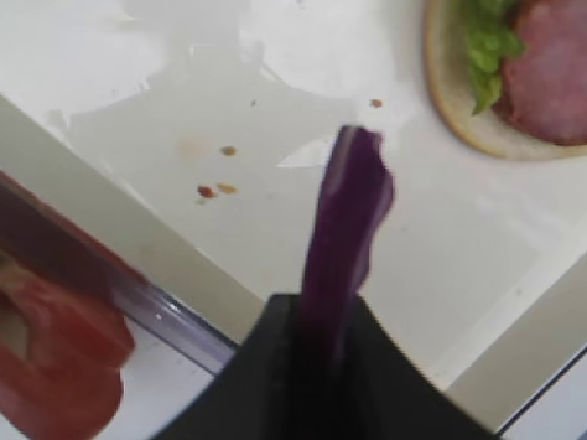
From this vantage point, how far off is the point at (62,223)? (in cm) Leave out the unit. 17.1
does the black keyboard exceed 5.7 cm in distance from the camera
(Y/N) not in frame
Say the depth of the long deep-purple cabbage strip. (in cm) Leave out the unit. 9.9
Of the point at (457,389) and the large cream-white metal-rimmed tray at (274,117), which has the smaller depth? large cream-white metal-rimmed tray at (274,117)
